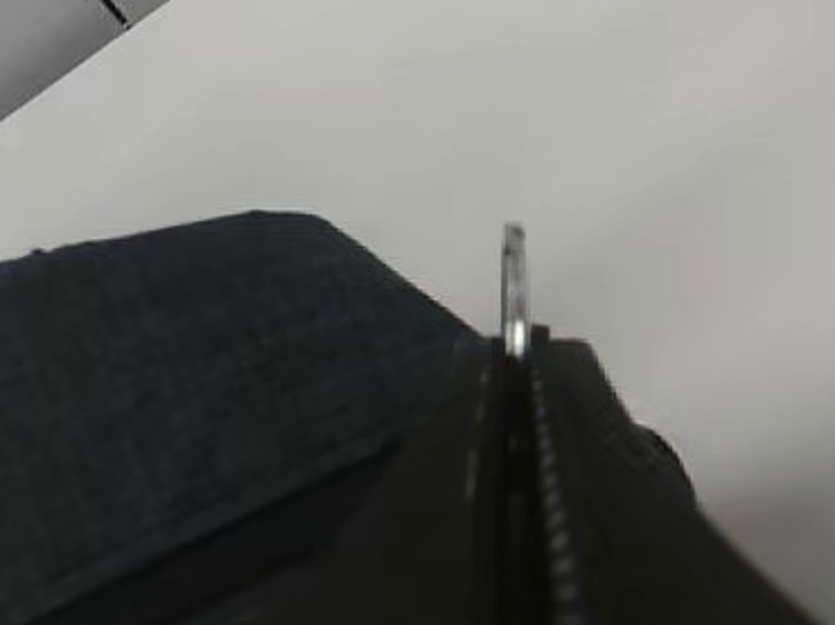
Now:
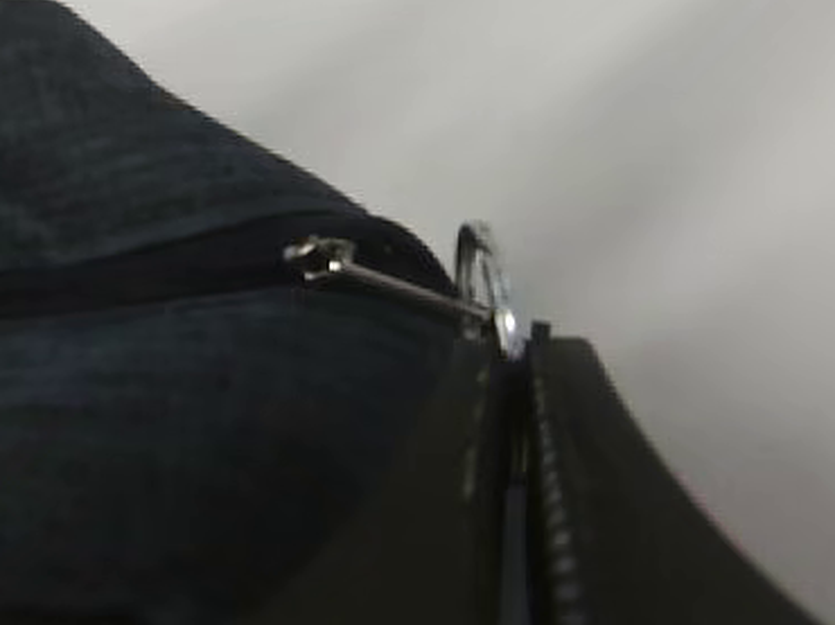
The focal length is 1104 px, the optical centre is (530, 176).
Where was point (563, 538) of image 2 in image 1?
on the gripper
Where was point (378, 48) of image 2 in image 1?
[536, 114]
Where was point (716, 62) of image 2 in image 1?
out of view
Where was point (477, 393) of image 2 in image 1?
on the gripper
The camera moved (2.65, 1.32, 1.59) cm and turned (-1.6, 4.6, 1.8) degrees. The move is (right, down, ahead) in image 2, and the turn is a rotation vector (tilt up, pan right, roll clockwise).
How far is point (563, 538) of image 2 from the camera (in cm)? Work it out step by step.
Same point in image 1: it moves with the camera, so can't triangulate
Estimated depth: about 8.0 cm
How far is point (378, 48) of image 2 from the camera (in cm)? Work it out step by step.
Same point in image 1: (536, 114)
Lens distortion: small
Corrected for the turn = (536, 114) rotated by (1.6, -4.6, -1.8) degrees = (445, 84)
Shift in x = 445 - 378 = 67 px
Pixels from centre = 445 - 530 = -85 px
Depth = (focal length * move right - pixels from centre * move ahead) / shift = (1104 * 2.65 - (-85) * 1.59) / 67 = (2925.6 - (-135.15)) / 67 = 3060.75 / 67 = 45.7 cm
